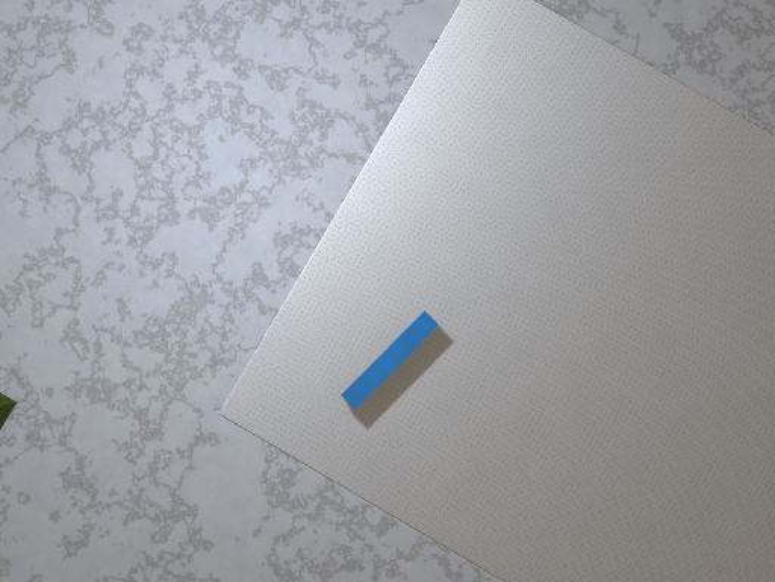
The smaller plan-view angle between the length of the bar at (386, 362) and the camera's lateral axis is 45°.
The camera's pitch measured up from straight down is 3°.
